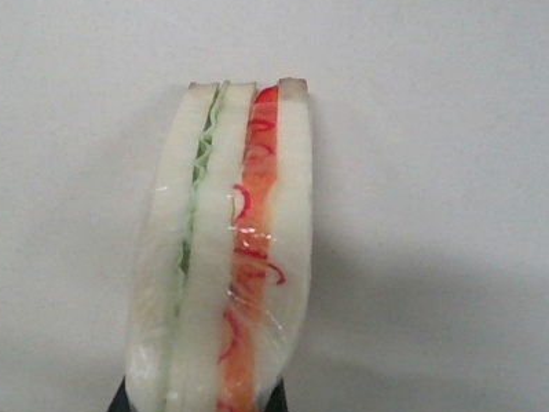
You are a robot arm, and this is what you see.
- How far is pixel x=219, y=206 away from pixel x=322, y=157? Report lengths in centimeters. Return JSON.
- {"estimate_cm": 8.5}
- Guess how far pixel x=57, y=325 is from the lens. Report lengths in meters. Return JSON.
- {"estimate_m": 0.224}
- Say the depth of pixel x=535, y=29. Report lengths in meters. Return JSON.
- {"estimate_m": 0.213}
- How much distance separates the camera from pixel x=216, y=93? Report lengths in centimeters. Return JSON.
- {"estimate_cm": 17.6}
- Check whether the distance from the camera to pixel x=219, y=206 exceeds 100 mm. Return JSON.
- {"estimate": true}
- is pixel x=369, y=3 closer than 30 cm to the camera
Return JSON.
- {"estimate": true}
